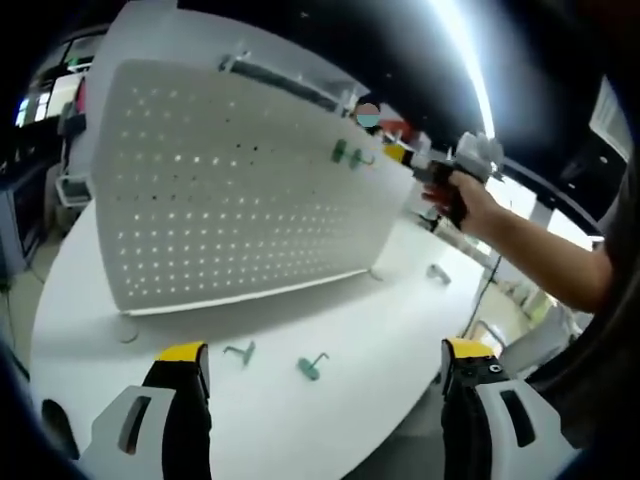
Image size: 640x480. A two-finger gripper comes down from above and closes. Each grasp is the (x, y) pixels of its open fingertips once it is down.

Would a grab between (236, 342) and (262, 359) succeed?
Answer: Yes

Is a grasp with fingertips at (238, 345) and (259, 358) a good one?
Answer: Yes

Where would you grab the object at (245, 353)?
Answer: [[239, 347], [257, 356]]

